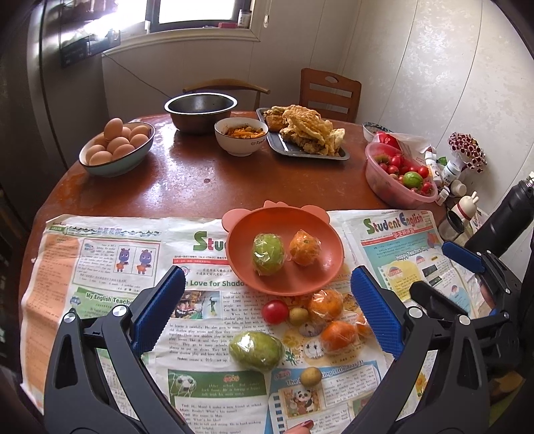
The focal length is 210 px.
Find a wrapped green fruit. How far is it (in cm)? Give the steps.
Position in the image: (268, 253)
Endpoints: (268, 233), (268, 275)
Span in pixels = 275 - 233 = 42 px
Physical span ≈ 5.0 cm
Depth = focal length * physical span / span in pixels = 210 * 5.0 / 42 = 25.0 cm
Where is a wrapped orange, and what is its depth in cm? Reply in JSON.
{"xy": [304, 248], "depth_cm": 24.3}
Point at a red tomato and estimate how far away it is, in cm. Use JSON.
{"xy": [274, 311], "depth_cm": 20.0}
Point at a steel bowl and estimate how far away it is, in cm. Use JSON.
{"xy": [199, 107], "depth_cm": 50.0}
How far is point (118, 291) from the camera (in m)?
0.194
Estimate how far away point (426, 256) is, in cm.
30.9
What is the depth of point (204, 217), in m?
0.298
